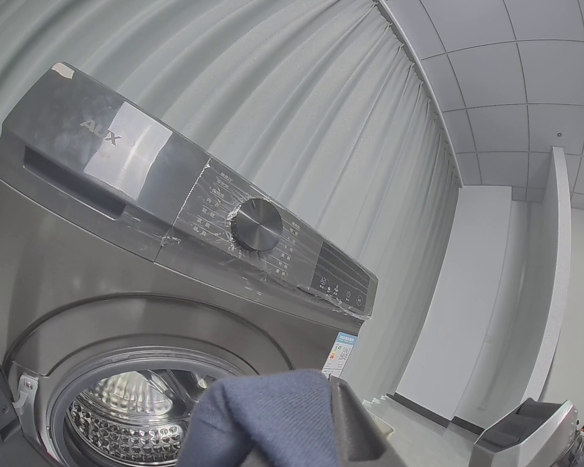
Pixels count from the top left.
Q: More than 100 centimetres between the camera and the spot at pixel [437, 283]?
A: Yes.
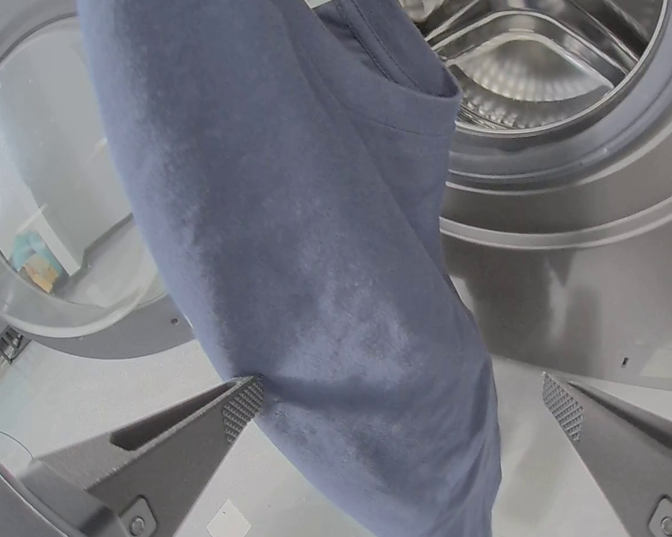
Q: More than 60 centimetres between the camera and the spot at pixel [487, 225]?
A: No.
